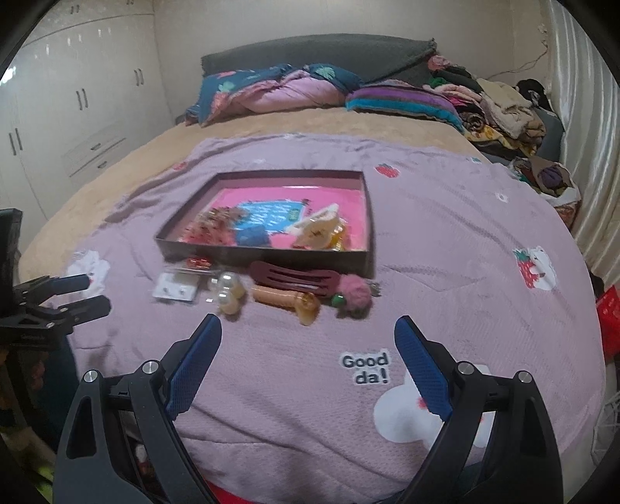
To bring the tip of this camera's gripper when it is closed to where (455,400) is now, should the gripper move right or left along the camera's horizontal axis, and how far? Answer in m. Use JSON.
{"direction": "right", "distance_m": 0.047}

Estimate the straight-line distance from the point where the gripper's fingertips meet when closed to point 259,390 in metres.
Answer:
0.118

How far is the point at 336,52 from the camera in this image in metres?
1.445

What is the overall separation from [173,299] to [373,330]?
0.242 metres

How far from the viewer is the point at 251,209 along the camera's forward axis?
0.399 meters

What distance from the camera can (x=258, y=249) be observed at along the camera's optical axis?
0.902 feet

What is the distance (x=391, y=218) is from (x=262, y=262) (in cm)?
20.9

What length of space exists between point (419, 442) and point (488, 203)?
17.27 inches

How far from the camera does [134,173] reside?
2.452ft

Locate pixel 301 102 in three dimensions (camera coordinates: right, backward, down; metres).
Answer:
(-0.040, -1.161, -0.872)

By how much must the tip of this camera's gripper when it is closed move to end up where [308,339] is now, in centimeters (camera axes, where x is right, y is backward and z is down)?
(-0.1, -9.9, 4.8)

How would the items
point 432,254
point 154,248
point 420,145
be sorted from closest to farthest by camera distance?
1. point 432,254
2. point 154,248
3. point 420,145

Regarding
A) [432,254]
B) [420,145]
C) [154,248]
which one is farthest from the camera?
[420,145]

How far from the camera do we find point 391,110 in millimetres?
990

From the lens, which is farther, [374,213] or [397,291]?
[374,213]

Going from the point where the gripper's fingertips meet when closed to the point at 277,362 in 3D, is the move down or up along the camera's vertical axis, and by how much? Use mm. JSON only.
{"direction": "down", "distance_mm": 67}

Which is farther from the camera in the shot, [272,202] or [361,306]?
[272,202]

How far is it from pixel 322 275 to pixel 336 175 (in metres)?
0.246

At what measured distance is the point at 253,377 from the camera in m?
0.200

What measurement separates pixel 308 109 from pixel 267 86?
0.921 feet

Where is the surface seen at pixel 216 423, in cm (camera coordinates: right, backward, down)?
(-8.8, -17.3, 16.1)

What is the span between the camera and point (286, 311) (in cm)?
25.3

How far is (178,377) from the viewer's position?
0.066 m

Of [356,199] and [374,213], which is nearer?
[374,213]

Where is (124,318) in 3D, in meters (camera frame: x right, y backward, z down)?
(-0.253, -0.247, 0.087)

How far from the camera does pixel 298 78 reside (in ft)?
3.758

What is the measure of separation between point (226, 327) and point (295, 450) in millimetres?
148
